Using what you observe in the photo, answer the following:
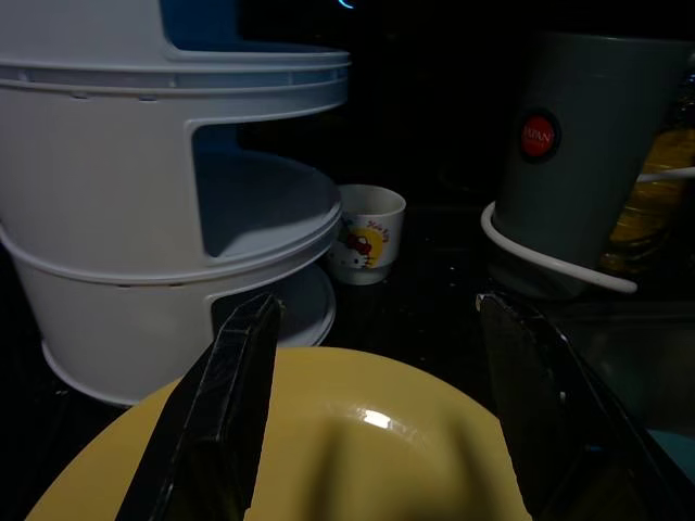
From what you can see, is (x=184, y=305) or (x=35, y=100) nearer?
(x=35, y=100)

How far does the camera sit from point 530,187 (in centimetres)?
40.7

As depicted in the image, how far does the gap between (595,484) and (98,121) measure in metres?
0.23

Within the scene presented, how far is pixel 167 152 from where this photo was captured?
214 millimetres

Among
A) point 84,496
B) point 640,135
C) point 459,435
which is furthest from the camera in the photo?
point 640,135

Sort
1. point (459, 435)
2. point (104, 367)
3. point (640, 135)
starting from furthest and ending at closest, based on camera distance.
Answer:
point (640, 135) > point (104, 367) > point (459, 435)

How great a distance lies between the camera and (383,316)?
1.337 feet

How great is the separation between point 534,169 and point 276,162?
23.8 centimetres

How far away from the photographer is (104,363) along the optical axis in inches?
10.89

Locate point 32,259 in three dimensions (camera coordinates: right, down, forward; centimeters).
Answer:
(-18.7, 0.2, 25.5)

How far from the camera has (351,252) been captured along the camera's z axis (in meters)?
0.43

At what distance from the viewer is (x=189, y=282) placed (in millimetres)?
249

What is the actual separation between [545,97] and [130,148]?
327mm

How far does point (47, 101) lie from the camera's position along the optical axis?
200 mm

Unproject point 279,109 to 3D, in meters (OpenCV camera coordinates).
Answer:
(-0.039, -0.080, 0.237)

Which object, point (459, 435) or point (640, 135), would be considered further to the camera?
point (640, 135)

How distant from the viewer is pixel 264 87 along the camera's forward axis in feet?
0.74

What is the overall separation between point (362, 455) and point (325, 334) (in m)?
0.15

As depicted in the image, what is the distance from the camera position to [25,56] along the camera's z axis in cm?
19.1

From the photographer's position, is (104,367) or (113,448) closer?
(113,448)

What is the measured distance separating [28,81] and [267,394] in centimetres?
19.5

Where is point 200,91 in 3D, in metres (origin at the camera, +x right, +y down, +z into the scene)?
(-0.071, -0.078, 0.206)

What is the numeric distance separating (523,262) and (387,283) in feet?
0.45
